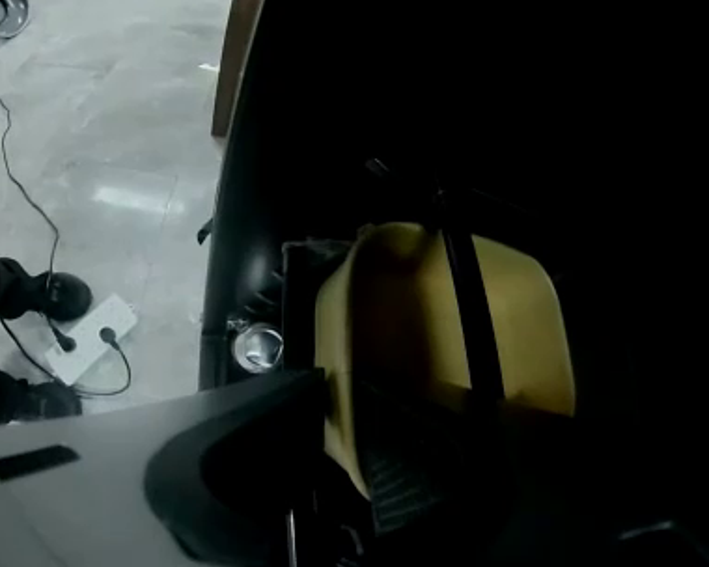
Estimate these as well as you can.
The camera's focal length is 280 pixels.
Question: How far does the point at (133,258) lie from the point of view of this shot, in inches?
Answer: 24.7

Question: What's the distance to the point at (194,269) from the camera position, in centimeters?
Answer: 70.3

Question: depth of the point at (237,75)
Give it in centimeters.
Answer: 58.9

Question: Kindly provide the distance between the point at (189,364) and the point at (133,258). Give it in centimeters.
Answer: 31.7

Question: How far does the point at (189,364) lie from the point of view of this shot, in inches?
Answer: 25.8

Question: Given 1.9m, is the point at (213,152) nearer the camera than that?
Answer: yes

